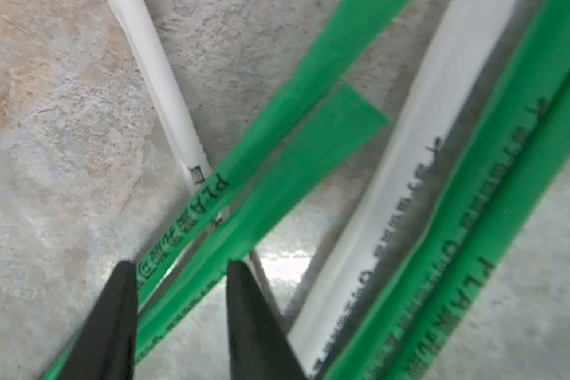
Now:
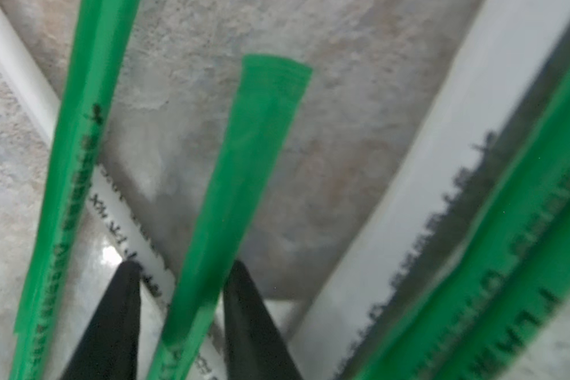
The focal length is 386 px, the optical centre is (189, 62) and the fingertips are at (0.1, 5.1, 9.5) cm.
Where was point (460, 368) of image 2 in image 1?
[427, 324]
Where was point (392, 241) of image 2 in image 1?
[376, 219]
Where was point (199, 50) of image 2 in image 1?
[226, 67]
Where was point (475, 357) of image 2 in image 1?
[437, 314]
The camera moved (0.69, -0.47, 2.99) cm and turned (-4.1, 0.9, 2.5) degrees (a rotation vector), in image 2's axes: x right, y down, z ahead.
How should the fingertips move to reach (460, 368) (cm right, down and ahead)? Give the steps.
Match in image 1: (427, 324)
Lens distortion: small
Without the rotation = (427, 324) rotated by (4.1, -0.9, -2.5) degrees = (419, 274)
Parallax in y = 274 − 368 = -94 px
Pixels from centre = 274 − 62 = 212 px
Depth = (focal length × move down − pixels from centre × move ahead) ÷ parallax = (386 × (-0.47) − 212 × 2.99) ÷ (-94) = (-181.42 − 633.88) ÷ (-94) = -815.3 ÷ (-94) = 8.7 cm
Right of the camera ≈ 6.1 cm
Down from the camera ≈ 6.4 cm
Offset = (right, down, depth) − fingertips = (6.1, 6.4, 8.7) − (0.1, 5.1, 9.5) = (6.0, 1.3, -0.8) cm
Between the fingers? no
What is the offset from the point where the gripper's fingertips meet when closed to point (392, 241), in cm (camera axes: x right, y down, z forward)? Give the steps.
Match in image 1: (376, 219)
Lens distortion: small
Without the rotation = (376, 219) rotated by (4.1, -0.9, -2.5) degrees = (370, 179)
Parallax in y = 179 − 241 = -62 px
Pixels from centre = 179 − 62 = 117 px
Depth = (focal length × move down − pixels from centre × move ahead) ÷ parallax = (386 × (-0.47) − 117 × 2.99) ÷ (-62) = (-181.42 − 349.83) ÷ (-62) = -531.25 ÷ (-62) = 8.6 cm
Right of the camera ≈ 4.5 cm
Down from the camera ≈ 3.7 cm
Offset = (right, down, depth) − fingertips = (4.5, 3.7, 8.6) − (0.1, 5.1, 9.5) = (4.4, -1.4, -0.9) cm
Between the fingers? maybe
